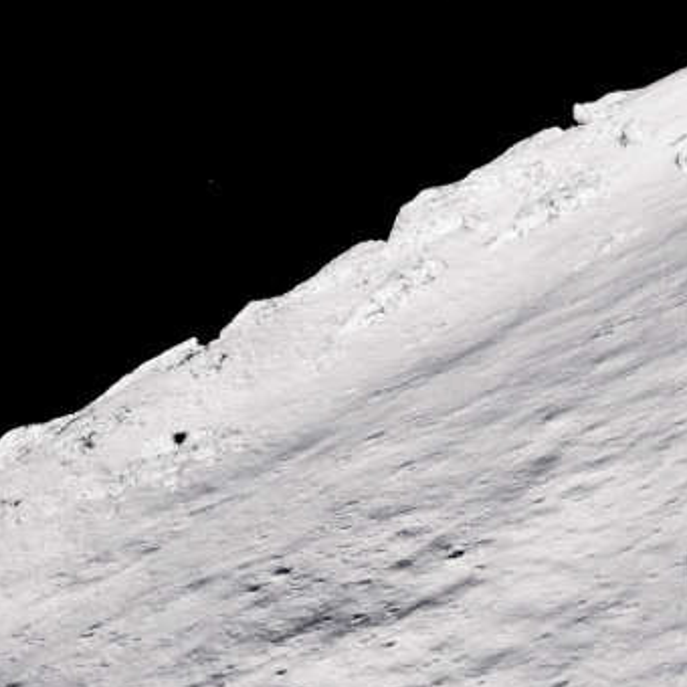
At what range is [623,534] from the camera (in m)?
15.4

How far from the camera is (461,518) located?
1982 cm

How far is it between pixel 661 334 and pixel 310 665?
639 inches

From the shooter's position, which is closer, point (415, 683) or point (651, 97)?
point (415, 683)

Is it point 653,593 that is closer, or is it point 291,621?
point 653,593

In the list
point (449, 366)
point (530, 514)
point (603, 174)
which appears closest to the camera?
point (530, 514)

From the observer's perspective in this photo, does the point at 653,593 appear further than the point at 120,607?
No

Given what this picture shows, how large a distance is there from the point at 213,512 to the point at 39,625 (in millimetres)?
8153

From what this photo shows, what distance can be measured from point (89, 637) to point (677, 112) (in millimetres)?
65375

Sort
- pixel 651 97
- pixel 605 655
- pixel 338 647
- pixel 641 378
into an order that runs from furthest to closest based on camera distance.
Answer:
pixel 651 97 → pixel 641 378 → pixel 338 647 → pixel 605 655

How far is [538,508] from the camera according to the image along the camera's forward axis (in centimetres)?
1823

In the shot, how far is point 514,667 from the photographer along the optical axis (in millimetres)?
13568

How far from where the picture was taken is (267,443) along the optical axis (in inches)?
1639

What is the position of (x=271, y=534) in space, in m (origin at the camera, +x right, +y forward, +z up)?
(-2.71, 25.69, -6.79)

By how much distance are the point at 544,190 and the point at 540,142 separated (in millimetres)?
16494

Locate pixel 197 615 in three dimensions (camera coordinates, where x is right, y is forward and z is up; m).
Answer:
(-4.62, 22.01, -8.19)

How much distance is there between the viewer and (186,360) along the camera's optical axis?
64.5 meters

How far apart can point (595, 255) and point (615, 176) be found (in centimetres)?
1646

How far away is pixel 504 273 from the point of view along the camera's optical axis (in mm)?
53408

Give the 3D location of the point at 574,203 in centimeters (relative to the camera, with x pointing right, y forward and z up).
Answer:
(2075, 5708, 1291)

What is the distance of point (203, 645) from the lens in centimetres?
1999

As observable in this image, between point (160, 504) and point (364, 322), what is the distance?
2409 cm

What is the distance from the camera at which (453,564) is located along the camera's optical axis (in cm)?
1787
